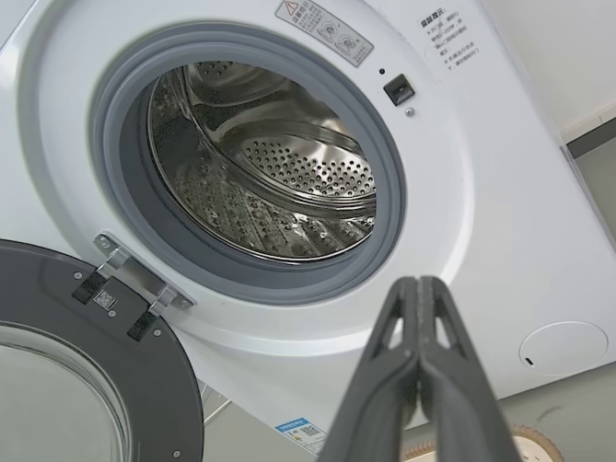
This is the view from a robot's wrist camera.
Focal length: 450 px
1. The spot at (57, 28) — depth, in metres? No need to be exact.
Depth: 0.47 m.
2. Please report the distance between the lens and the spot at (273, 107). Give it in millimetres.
Approximately 874 mm.
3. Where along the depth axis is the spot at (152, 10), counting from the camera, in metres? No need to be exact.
Estimated at 0.44 m.
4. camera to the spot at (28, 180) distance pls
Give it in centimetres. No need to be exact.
It's 58 cm away.
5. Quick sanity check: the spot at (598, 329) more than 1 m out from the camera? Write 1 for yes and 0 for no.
0
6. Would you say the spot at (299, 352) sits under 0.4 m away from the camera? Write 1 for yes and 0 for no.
0
